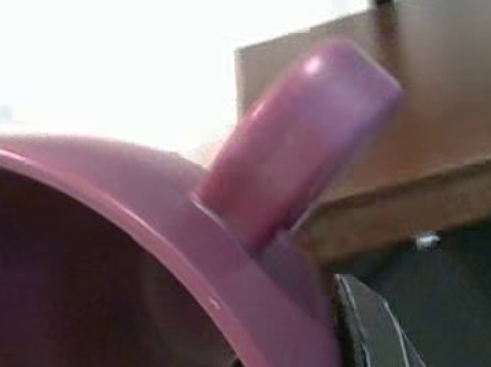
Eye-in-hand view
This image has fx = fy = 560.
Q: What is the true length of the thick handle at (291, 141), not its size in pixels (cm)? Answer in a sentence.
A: In real life, the thick handle at (291, 141) is about 2.6 cm long.
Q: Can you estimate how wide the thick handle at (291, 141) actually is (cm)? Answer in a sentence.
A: The thick handle at (291, 141) is approximately 1.2 cm in width.
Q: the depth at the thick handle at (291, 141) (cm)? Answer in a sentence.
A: From the lens, the thick handle at (291, 141) is about 6.2 cm away.
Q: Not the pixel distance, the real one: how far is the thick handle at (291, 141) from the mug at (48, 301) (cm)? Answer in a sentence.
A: distance from the thick handle at (291, 141) to the mug at (48, 301) is roughly 7.0 cm
